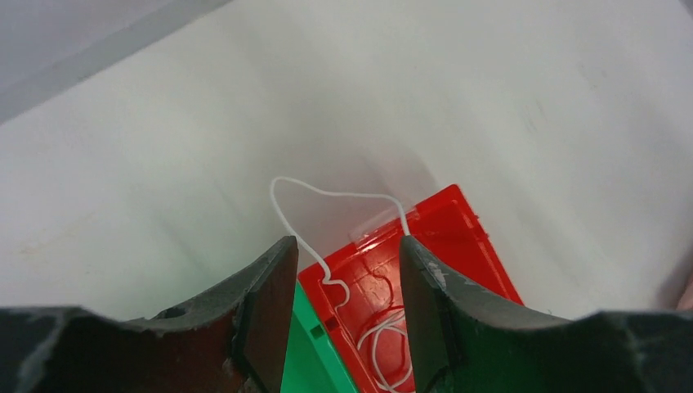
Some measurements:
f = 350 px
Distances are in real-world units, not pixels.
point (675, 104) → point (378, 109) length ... 0.337 meters
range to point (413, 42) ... 0.326 meters
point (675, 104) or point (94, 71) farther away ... point (675, 104)
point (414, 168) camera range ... 0.311 meters
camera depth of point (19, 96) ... 0.255 meters
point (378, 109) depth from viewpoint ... 0.311 meters
